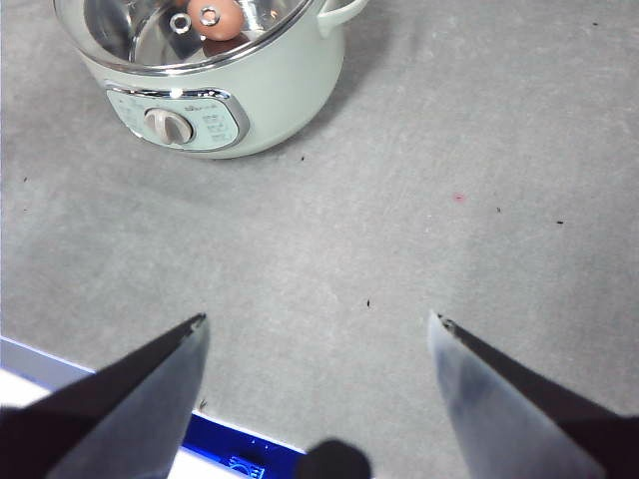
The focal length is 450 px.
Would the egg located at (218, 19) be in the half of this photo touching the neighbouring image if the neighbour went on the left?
yes
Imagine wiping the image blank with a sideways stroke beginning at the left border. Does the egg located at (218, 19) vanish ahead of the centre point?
yes
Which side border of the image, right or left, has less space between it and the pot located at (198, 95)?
left
